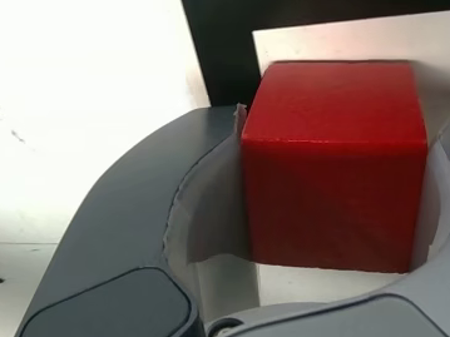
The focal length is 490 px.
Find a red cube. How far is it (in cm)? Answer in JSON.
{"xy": [332, 133], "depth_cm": 10.6}
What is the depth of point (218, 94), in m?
0.153
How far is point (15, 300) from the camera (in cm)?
26.1
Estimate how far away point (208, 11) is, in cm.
13.5
